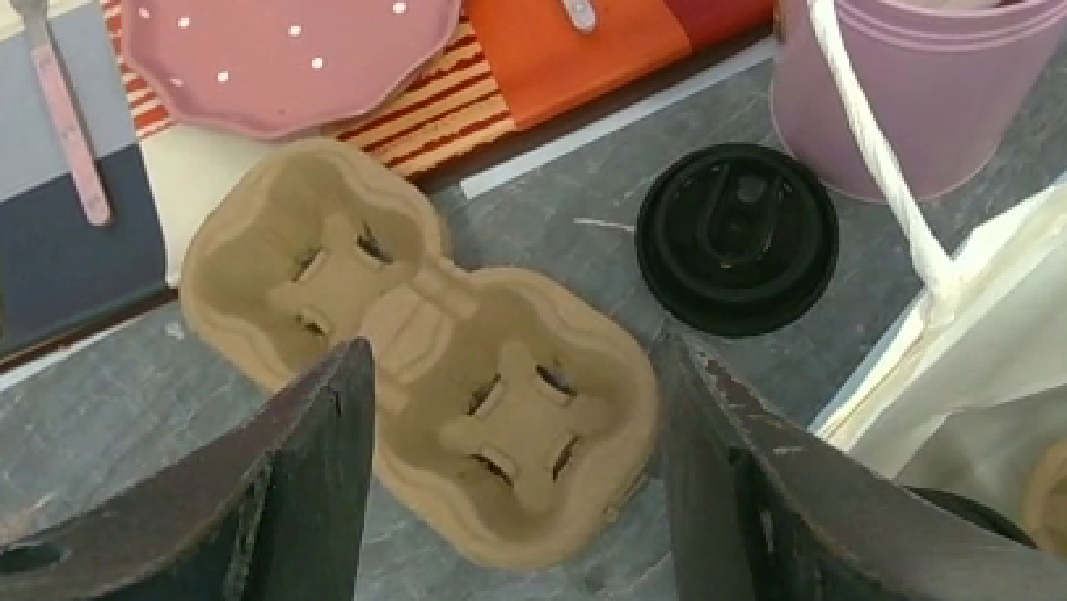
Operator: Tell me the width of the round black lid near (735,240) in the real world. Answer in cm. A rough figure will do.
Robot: 9cm
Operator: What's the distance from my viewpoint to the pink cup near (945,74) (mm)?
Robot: 351mm
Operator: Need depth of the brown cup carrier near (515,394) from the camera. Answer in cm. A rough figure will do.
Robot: 44cm
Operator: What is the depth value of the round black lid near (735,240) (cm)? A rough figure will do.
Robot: 45cm
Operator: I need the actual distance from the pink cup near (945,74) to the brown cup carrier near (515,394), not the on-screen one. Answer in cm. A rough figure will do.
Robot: 21cm
